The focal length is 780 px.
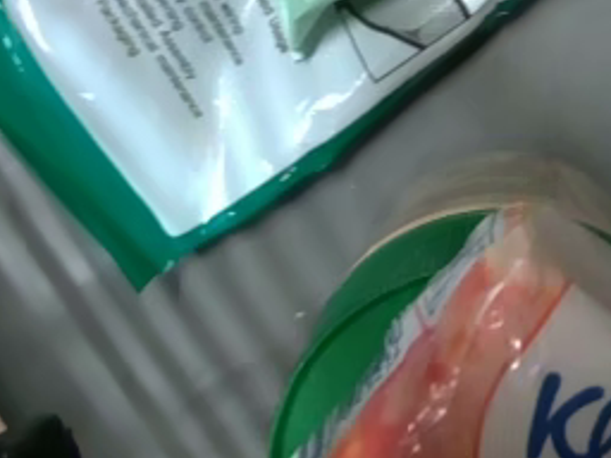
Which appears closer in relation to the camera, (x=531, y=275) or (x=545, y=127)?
(x=531, y=275)

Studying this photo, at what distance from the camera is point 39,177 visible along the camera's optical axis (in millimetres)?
178

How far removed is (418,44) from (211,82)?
1.72 inches

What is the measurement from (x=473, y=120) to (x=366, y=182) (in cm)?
2.8

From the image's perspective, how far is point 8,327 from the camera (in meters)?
0.199

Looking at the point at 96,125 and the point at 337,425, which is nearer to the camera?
the point at 337,425

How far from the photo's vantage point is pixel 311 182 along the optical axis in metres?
0.178

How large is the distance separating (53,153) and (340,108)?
0.196ft

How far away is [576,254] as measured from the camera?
73mm

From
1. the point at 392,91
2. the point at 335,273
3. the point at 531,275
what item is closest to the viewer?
the point at 531,275

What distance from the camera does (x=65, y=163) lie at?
0.575ft

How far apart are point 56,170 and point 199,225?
1.21 inches

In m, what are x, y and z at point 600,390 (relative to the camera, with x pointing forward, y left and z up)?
(0.069, -0.027, -0.015)

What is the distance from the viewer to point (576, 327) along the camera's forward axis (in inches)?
2.73

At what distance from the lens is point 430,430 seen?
0.247 feet

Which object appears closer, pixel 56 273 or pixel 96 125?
pixel 96 125

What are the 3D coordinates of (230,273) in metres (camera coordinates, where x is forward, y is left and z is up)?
(0.188, 0.016, -0.010)

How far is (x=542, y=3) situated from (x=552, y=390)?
0.370 feet

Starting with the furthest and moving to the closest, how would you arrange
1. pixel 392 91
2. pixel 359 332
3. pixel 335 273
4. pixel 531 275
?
pixel 335 273 > pixel 392 91 > pixel 359 332 > pixel 531 275

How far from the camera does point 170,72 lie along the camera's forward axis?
0.167 metres

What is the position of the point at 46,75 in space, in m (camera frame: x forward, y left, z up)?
(0.169, 0.050, 0.031)

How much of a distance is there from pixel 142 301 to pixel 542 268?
0.138m

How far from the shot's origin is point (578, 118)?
0.163 metres
